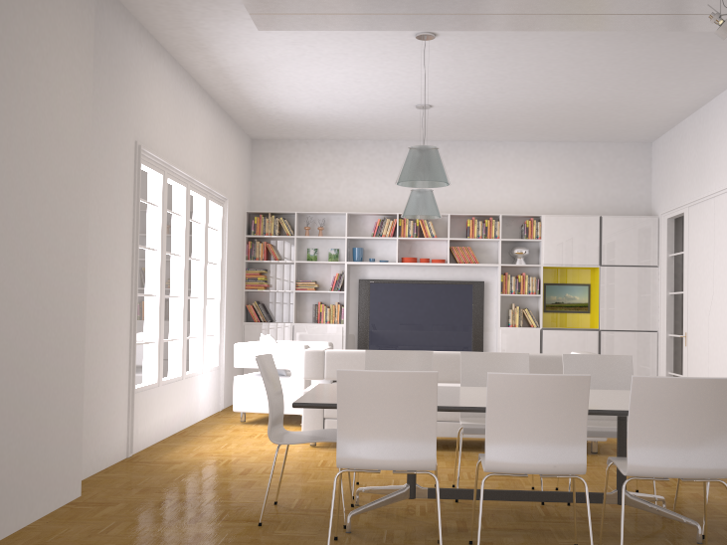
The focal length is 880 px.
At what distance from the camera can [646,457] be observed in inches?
160

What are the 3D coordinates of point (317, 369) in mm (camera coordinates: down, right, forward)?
(843, -397, 7655)

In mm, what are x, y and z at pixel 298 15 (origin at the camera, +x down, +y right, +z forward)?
(-1856, -467, 6396)

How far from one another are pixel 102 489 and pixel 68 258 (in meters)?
1.57

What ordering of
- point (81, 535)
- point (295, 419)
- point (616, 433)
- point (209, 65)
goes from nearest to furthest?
point (81, 535)
point (616, 433)
point (209, 65)
point (295, 419)

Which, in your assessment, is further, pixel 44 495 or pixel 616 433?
pixel 616 433

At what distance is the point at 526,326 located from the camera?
1162 cm

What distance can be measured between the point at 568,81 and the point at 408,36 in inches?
82.9

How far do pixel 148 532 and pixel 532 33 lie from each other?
4.92m

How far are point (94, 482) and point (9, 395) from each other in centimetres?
162

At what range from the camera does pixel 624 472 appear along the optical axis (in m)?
4.16

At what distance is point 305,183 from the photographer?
11976 mm

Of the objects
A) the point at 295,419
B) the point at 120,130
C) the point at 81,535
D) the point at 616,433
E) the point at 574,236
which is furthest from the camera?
the point at 574,236

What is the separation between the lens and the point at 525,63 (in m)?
8.11

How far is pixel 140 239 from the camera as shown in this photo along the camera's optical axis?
7427mm

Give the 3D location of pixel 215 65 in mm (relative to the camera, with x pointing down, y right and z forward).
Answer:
(-1966, -1405, 8402)

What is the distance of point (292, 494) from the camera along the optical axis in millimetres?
5701

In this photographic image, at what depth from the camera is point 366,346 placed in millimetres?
11662

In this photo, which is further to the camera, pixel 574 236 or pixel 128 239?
pixel 574 236

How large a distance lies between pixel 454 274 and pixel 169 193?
465 centimetres

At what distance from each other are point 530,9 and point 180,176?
12.5 ft

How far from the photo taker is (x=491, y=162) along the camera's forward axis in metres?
11.8

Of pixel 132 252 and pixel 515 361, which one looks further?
pixel 132 252
